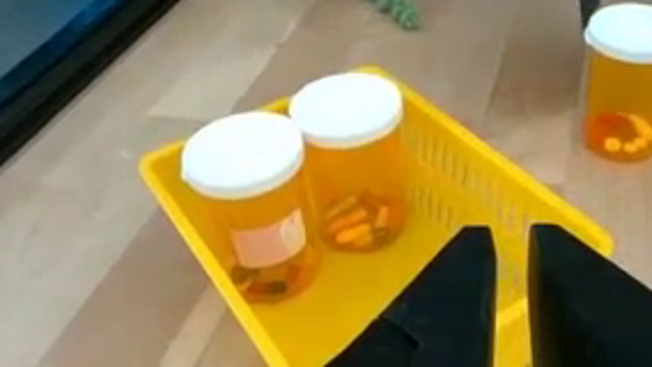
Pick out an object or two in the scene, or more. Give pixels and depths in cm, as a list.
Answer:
- basket (439,202): 32.3 cm

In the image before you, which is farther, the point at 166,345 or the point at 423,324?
the point at 166,345

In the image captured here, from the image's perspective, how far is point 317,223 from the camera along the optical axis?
0.318 metres

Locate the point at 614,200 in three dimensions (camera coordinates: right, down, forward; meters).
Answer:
(0.134, 0.008, 0.332)

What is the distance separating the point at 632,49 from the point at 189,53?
0.280 meters

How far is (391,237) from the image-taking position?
326 mm

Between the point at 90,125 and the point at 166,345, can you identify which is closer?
the point at 166,345

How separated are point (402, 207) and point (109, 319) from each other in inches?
5.06

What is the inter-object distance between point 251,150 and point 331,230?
0.190 feet

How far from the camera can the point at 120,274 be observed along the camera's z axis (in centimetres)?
33.8

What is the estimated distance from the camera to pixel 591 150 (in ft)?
1.180

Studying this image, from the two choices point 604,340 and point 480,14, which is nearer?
point 604,340

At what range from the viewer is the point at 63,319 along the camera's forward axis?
0.322m

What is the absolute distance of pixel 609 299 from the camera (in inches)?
3.03

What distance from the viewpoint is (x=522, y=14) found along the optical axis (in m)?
0.475

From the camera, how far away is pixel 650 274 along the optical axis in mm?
296

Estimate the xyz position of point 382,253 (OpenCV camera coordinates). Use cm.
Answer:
(2.5, 3.0, 32.5)

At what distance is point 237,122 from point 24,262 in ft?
0.418
